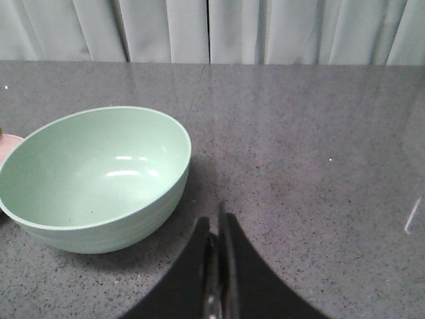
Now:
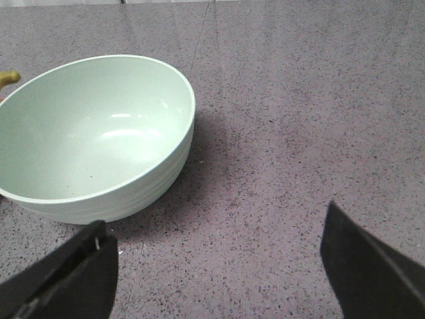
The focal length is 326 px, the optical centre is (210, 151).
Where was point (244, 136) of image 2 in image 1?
[233, 179]
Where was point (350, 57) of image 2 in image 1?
[328, 115]
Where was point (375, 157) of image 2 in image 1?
[349, 201]
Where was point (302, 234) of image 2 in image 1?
[284, 268]
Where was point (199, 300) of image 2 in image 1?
out of view
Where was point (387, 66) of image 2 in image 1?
[360, 123]
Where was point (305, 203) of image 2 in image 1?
[287, 240]
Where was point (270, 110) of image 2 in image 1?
[257, 157]
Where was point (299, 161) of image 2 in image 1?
[282, 203]
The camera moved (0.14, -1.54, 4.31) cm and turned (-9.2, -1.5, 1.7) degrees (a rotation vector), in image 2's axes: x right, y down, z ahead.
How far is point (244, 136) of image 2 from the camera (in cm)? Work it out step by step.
In image 1: (233, 179)
Lens distortion: small
With the camera's turn undone = (233, 179) rotated by (9.2, 1.5, -1.7) degrees = (242, 126)
Parallax in y = 126 - 136 = -10 px
Pixels from centre = 126 - 151 = -25 px
Depth = (focal length * move down - pixels from centre * move ahead) / parallax = (326 * (-1.54) - (-25) * 4.31) / (-10) = (-502.04 - (-107.75)) / (-10) = -394.29 / (-10) = 39.4 cm
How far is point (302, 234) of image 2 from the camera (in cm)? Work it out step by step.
In image 1: (284, 268)
Lens distortion: small
With the camera's turn undone = (284, 268) rotated by (9.2, 1.5, -1.7) degrees = (292, 210)
Parallax in y = 210 - 234 = -24 px
Pixels from centre = 210 - 151 = 59 px
Depth = (focal length * move down - pixels from centre * move ahead) / parallax = (326 * (-1.54) - 59 * 4.31) / (-24) = (-502.04 - 254.29) / (-24) = -756.33 / (-24) = 31.5 cm
